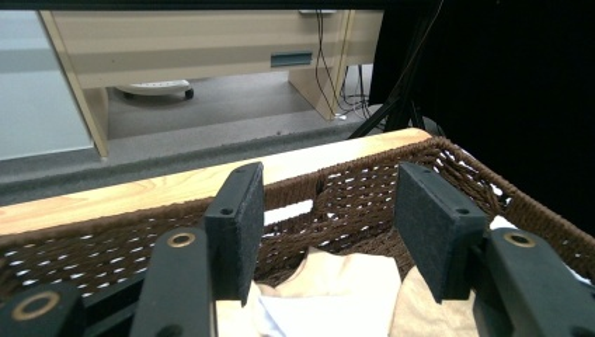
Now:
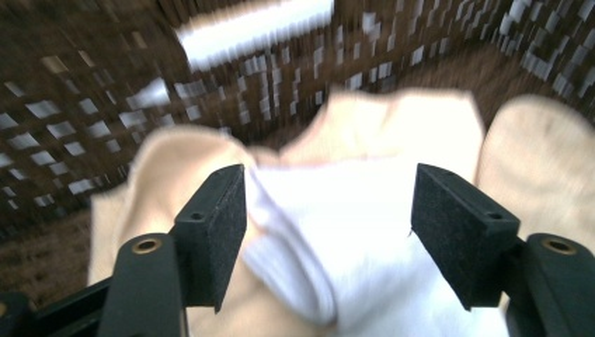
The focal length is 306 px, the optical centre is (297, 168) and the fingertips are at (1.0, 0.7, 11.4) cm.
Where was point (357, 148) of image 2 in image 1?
[323, 287]
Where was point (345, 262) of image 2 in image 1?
out of view
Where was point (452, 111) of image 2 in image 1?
[382, 267]
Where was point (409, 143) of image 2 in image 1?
[355, 287]
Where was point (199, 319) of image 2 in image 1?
out of view
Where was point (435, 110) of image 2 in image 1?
[371, 266]
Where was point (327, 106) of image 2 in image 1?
[307, 257]
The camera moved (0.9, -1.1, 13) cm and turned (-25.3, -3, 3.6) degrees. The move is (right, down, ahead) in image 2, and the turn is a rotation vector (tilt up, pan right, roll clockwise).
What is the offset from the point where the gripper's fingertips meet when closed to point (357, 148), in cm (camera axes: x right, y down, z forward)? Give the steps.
Same point in image 1: (323, 287)
Lens distortion: small, but the parallax is too slight for a reliable depth
Depth: about 18.2 cm
Right of the camera = (x - centre x) * depth / focal length = (357 - 297) * 18.2 / 306 = 3.6 cm
Down from the camera = (y - centre y) * depth / focal length = (148 - 168) * 18.2 / 306 = -1.2 cm
Offset = (right, down, depth) - fingertips = (3.6, -1.2, 18.2) - (1.0, 0.7, 11.4) = (2.6, -1.9, 6.8) cm
Is that point where the fingertips would close? no
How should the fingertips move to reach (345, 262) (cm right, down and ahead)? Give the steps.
Same point in image 1: out of view, so can't triangulate
Depth: about 11.6 cm
Right of the camera = (x - centre x) * depth / focal length = (345 - 297) * 11.6 / 306 = 1.8 cm
Down from the camera = (y - centre y) * depth / focal length = (262 - 168) * 11.6 / 306 = 3.6 cm
Offset = (right, down, depth) - fingertips = (1.8, 3.6, 11.6) - (1.0, 0.7, 11.4) = (0.8, 2.9, 0.2) cm
Is that point where the fingertips would close? no
